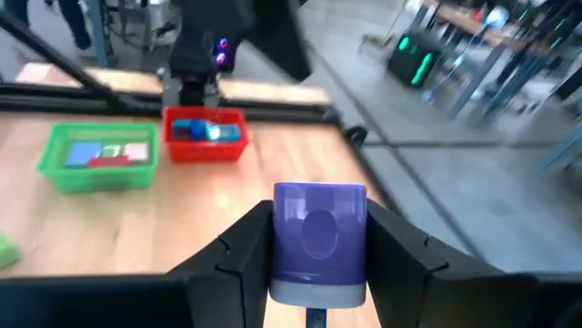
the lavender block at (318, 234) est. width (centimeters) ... 2.6
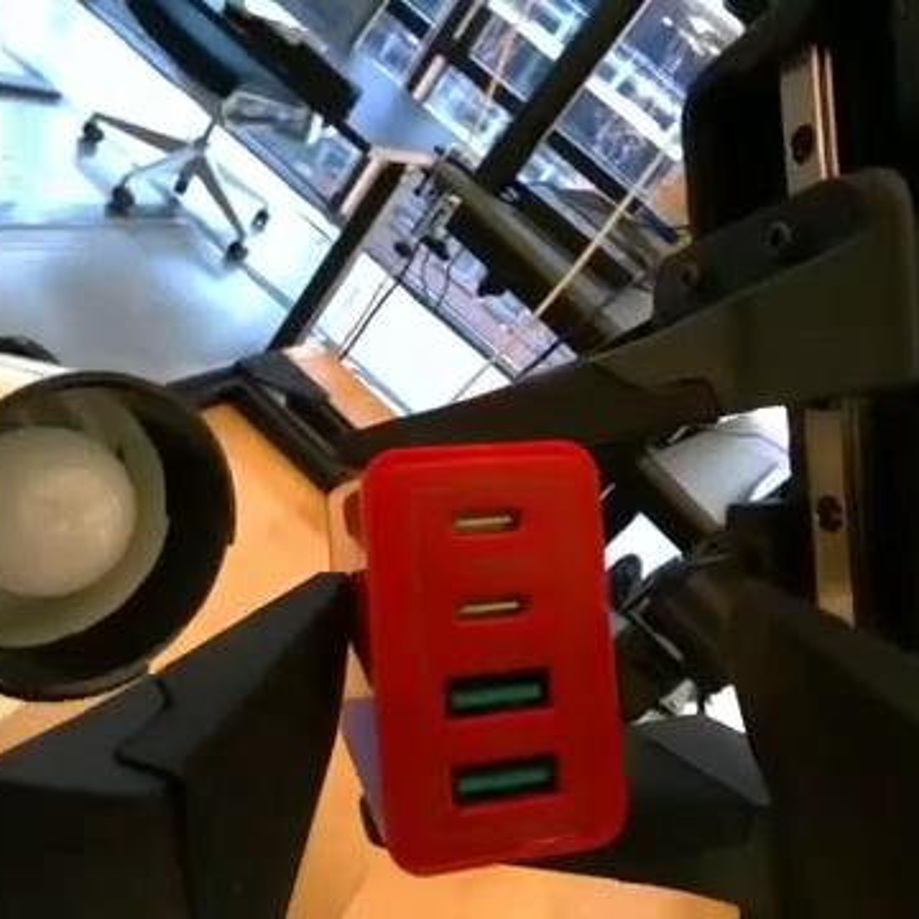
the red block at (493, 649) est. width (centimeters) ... 2.8
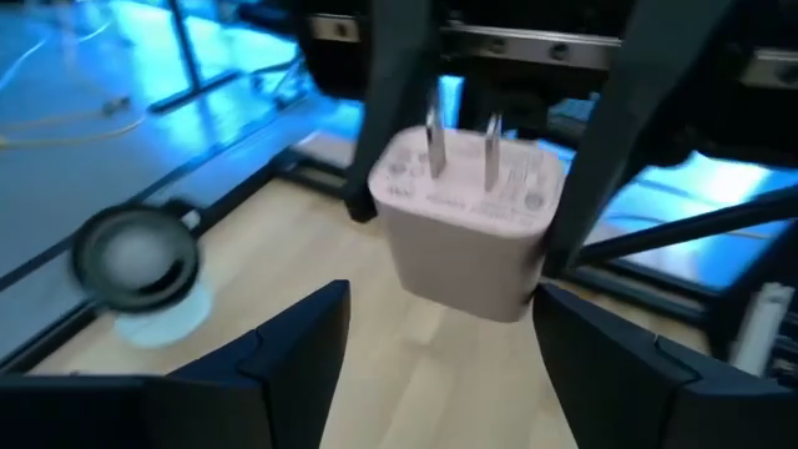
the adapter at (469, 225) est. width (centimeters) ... 3.9
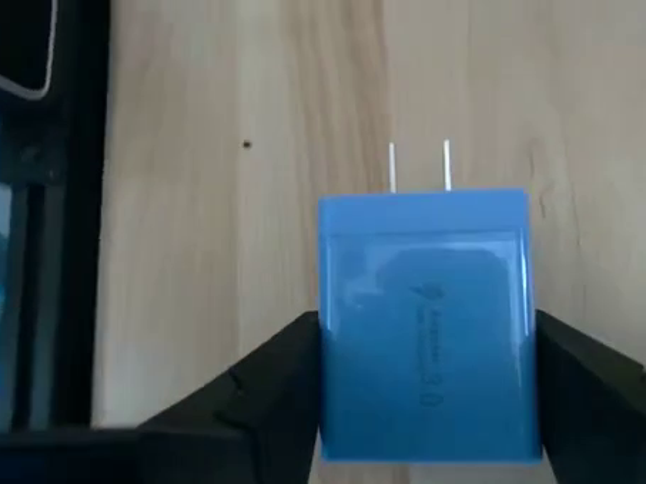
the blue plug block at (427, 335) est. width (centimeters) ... 4.2
